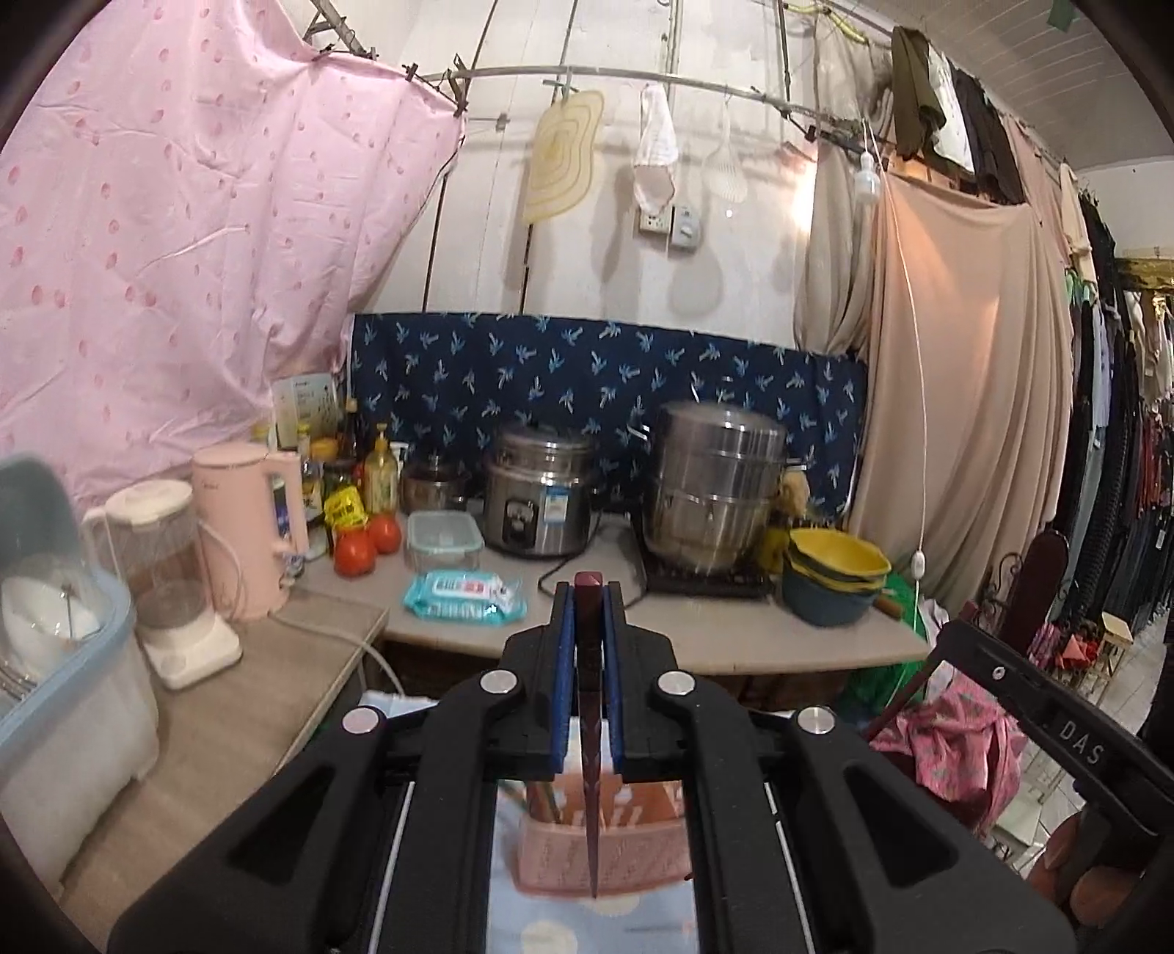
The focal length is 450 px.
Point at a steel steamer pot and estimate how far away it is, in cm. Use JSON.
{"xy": [719, 459], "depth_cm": 80.9}
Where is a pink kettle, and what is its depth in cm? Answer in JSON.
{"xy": [246, 551], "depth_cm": 49.5}
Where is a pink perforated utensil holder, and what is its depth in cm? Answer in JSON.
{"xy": [642, 836], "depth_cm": 25.7}
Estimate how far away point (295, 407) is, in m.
0.888
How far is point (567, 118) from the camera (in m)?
0.856
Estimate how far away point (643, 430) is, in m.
1.142
